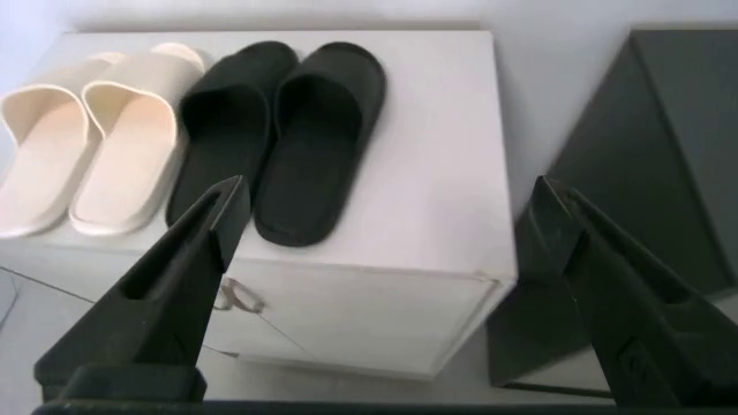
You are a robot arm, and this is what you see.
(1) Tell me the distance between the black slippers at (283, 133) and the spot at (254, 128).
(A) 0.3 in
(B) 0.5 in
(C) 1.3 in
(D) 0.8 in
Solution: (C)
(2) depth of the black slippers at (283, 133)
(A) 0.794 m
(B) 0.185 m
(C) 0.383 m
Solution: (C)
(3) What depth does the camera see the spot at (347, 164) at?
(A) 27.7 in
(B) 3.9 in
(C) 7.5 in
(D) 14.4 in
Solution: (D)
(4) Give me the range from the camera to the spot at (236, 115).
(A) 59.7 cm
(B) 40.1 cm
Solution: (B)
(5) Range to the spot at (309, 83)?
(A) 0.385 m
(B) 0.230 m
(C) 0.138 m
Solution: (A)
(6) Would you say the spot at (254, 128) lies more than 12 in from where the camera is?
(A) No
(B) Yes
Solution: (B)
